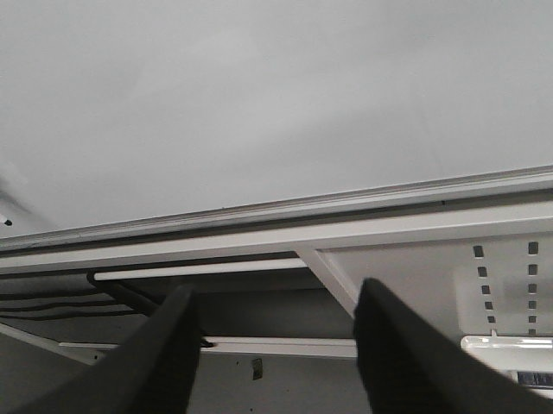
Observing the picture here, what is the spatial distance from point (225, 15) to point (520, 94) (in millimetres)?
152

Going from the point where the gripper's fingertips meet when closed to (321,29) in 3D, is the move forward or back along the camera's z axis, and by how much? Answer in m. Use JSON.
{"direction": "forward", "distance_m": 0.085}

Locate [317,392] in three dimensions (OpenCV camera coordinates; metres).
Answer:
(0.098, 0.508, 1.110)

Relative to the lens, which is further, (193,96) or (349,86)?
(193,96)

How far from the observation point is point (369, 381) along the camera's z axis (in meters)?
0.104

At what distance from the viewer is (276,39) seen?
209 mm

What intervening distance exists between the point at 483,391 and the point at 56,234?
17.99 inches

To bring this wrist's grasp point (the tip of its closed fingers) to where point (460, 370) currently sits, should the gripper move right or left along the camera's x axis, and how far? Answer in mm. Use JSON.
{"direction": "right", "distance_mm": 30}

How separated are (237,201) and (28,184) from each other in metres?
0.180

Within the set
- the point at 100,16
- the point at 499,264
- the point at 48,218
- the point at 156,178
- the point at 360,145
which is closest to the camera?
the point at 100,16

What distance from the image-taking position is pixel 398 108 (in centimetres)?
23.5

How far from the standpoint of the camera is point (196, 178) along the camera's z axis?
1.051ft

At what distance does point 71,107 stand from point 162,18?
0.102 m

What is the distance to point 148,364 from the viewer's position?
2.94 inches

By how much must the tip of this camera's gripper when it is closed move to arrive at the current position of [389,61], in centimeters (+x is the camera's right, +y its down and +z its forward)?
(5.3, -10.0, 9.4)

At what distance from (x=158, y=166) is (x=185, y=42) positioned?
0.383 ft

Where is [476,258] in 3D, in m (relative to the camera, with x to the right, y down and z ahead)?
(0.174, 0.053, 0.377)

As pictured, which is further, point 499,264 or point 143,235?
point 143,235

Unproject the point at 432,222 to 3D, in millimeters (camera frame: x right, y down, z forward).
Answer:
(117, 18, 326)

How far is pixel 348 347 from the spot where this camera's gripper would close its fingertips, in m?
0.592

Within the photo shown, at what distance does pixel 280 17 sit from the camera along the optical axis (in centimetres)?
20.0

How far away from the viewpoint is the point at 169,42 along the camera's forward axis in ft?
0.721

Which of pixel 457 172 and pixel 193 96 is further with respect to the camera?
pixel 457 172

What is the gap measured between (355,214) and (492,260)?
134mm

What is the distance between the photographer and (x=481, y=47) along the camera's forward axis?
19.8cm

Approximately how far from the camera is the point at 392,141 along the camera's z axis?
0.845 feet

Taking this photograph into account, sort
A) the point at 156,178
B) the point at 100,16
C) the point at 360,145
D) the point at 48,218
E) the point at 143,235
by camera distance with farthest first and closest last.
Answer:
the point at 143,235, the point at 48,218, the point at 156,178, the point at 360,145, the point at 100,16
